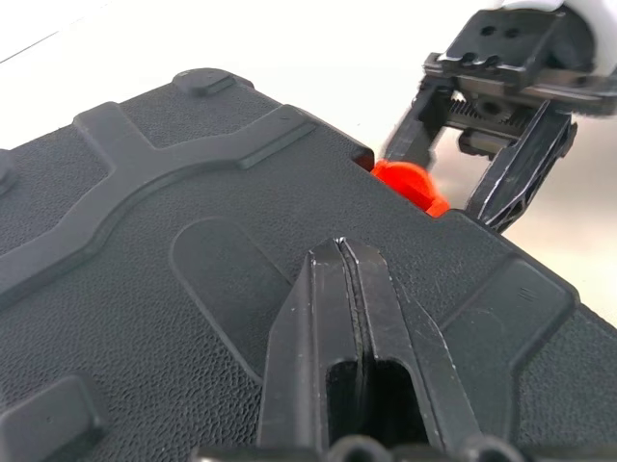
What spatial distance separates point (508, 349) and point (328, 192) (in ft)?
0.212

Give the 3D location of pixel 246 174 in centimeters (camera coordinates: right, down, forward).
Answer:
(-2.0, -1.9, 12.4)

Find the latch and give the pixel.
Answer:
(410, 184)

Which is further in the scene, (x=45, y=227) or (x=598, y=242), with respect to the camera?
(x=598, y=242)

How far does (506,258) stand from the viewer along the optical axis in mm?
104

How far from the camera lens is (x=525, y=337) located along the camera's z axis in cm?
9.0

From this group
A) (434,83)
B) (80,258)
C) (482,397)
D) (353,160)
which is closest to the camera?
(482,397)

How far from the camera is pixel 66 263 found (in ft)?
0.329

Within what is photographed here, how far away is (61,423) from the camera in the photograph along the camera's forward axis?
7.6 centimetres

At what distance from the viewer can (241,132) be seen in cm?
13.3

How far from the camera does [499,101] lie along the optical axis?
0.150 metres

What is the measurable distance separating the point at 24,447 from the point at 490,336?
101 mm

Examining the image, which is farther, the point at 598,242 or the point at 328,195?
the point at 598,242

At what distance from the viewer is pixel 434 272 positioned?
9.8 cm

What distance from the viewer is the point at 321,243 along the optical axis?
102mm

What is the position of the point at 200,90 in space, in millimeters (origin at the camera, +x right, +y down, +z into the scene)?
(-42, -57, 150)

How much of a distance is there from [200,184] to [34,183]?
5.6 centimetres

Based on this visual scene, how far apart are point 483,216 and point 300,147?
0.069 meters
